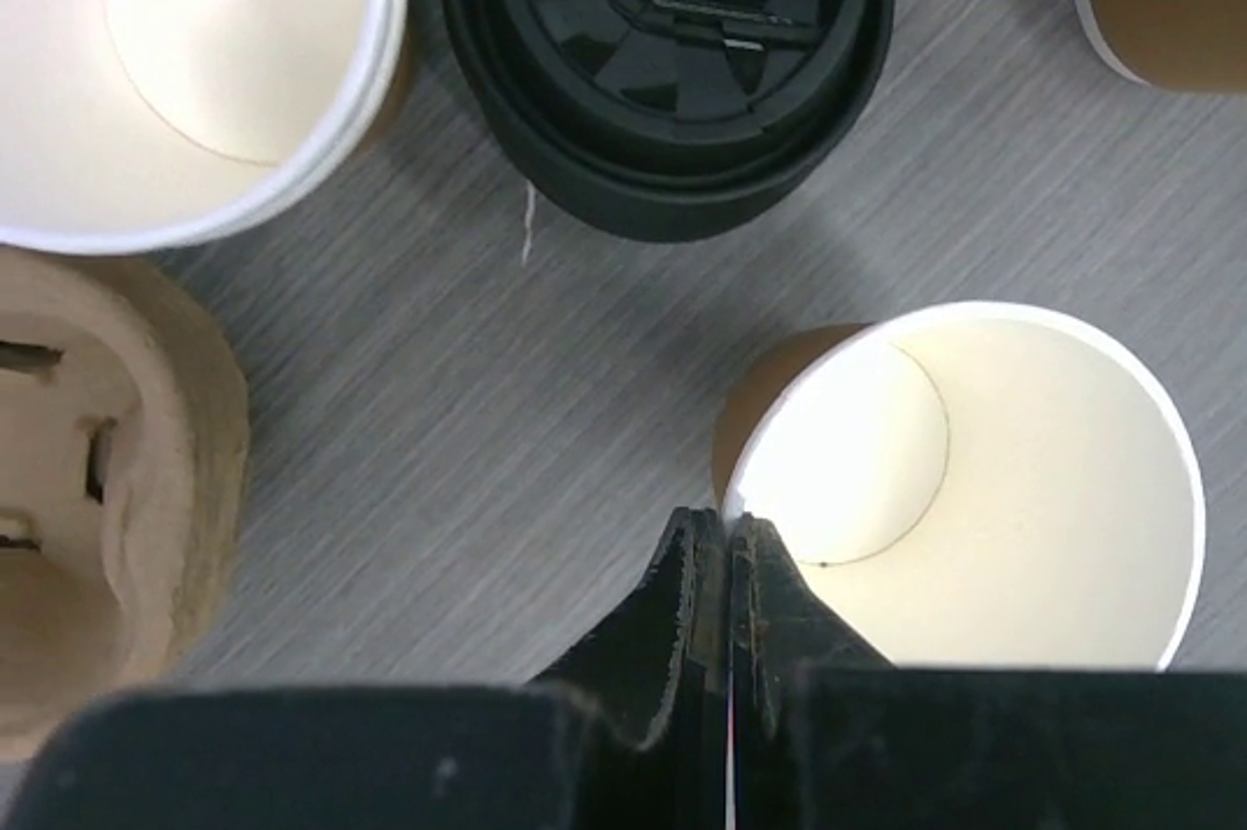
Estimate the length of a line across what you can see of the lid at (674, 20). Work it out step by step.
Real size ≈ 6.6 cm
Edges: (499, 20), (864, 20)
Size in pixels = 864 − 499 = 365 px
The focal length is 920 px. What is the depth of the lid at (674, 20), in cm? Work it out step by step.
Distance from the camera = focal length × real size ÷ size in pixels = 920 × 6.6 ÷ 365 = 16.6 cm
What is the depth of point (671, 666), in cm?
8.4
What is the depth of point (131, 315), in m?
0.165
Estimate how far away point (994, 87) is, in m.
0.252
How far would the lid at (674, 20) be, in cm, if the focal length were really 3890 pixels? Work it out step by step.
Distance from the camera = focal length × real size ÷ size in pixels = 3890 × 6.6 ÷ 365 = 70.3 cm
